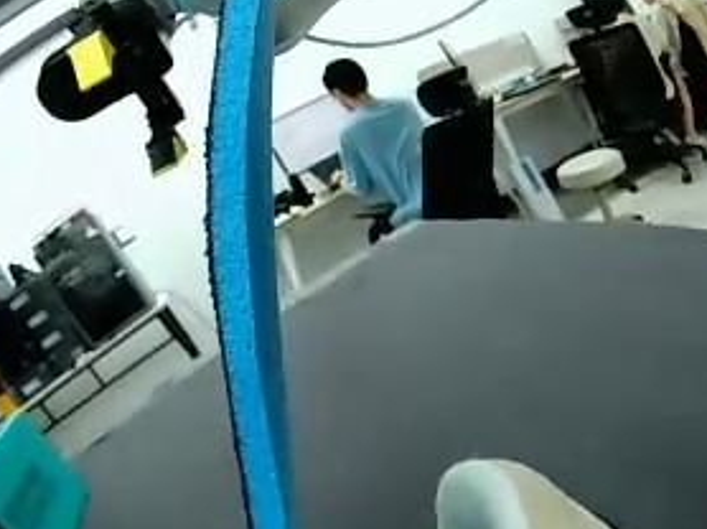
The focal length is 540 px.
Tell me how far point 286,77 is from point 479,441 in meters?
3.147

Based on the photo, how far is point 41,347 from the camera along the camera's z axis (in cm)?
237.3

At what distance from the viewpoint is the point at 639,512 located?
0.660ft

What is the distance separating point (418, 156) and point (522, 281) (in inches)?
74.39

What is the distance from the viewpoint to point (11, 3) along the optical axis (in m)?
2.327

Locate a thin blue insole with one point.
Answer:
(253, 291)

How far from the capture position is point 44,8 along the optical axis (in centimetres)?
243.9

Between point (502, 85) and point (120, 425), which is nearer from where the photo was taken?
point (120, 425)

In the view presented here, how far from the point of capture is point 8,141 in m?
2.644

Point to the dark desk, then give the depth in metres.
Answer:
[703, 367], 0.266 metres

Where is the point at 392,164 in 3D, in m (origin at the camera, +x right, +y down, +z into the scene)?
(0.176, -0.446, 2.341)

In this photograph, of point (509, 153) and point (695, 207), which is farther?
point (509, 153)

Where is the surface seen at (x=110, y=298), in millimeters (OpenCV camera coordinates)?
(-1198, 130, 2489)

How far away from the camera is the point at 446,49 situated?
3.200 metres

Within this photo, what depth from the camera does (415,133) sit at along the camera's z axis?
7.649ft

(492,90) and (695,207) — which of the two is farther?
(492,90)

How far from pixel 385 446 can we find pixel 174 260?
2.764m

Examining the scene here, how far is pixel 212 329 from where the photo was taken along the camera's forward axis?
2.976 m

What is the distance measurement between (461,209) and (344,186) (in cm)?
65.7
